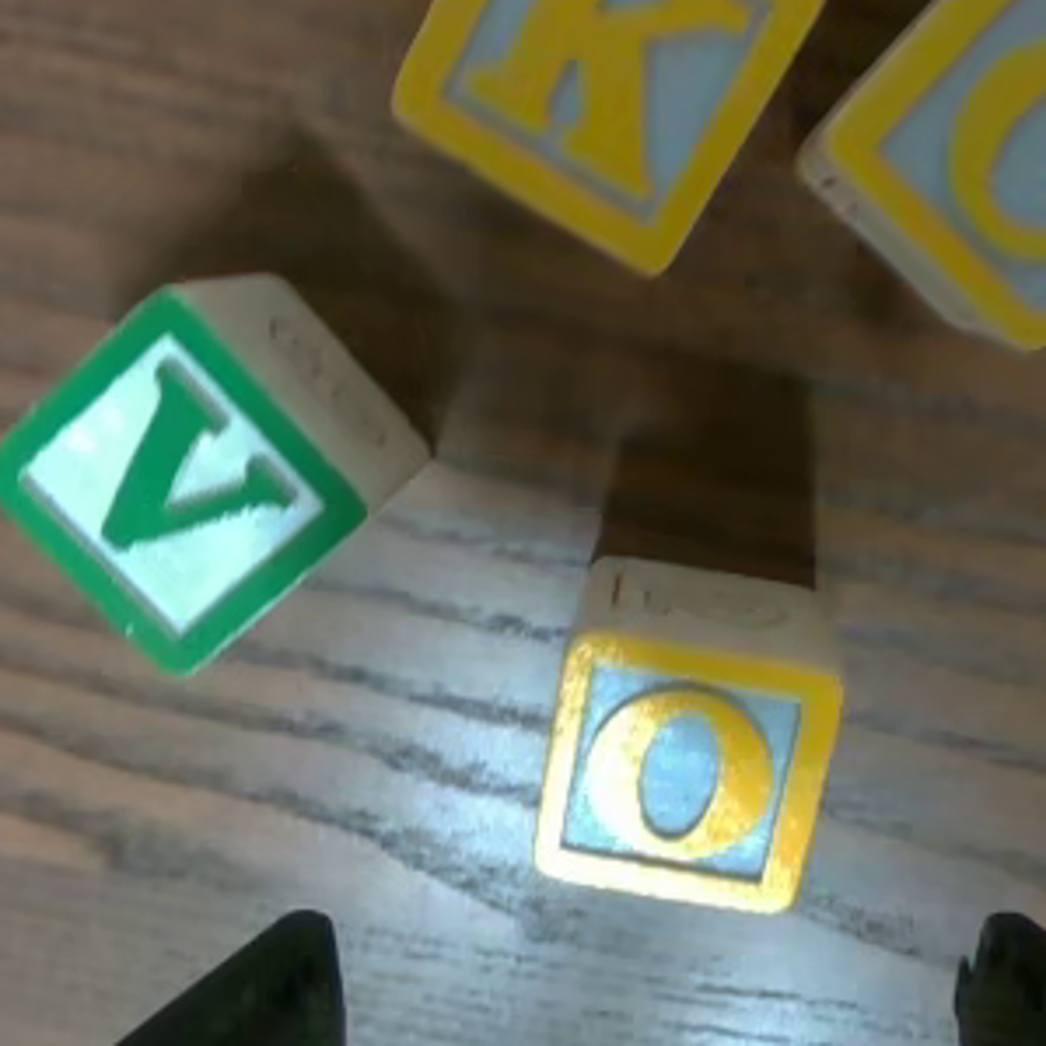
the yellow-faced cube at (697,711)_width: 2.9 cm
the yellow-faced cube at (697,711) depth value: 12.0 cm
